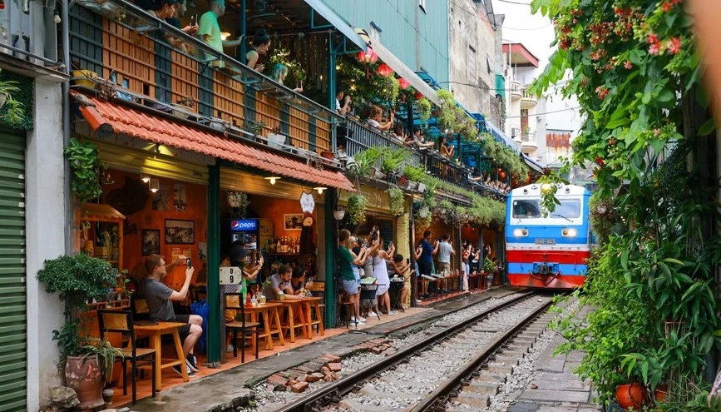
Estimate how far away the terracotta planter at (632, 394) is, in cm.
606.6
